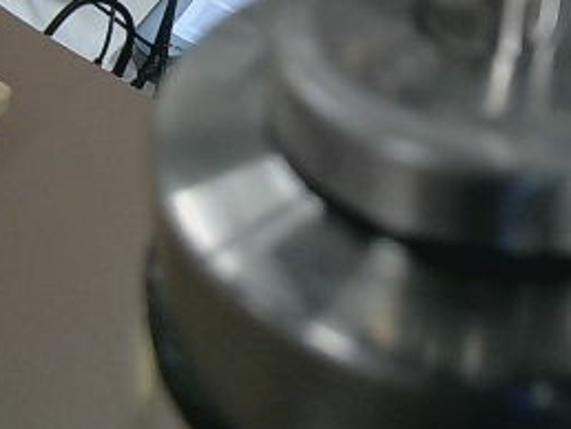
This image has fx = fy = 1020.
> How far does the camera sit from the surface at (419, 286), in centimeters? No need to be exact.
16cm
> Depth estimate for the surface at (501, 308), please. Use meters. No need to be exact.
0.16m
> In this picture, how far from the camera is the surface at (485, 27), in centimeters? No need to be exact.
17cm
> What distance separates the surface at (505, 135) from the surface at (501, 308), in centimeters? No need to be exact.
3cm
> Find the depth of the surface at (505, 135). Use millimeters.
158mm
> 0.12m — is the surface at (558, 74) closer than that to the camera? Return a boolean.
false
